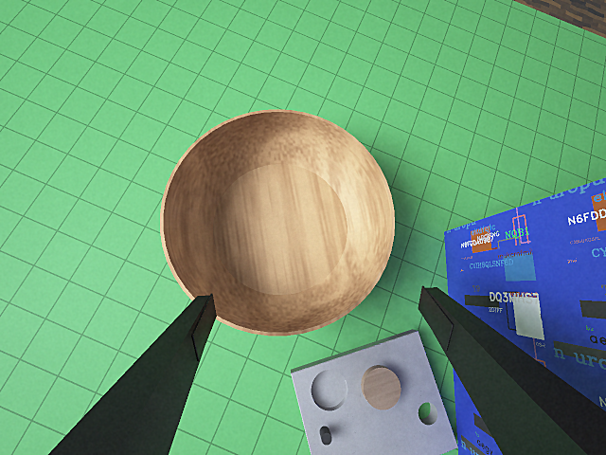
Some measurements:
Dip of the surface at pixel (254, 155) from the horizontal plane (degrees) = 47
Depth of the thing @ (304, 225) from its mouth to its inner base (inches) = 1.6
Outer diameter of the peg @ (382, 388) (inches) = 1.1
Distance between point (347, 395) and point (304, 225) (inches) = 5.1
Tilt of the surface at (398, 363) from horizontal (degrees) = 0
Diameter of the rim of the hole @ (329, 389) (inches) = 1.0
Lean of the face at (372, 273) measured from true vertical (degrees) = 9
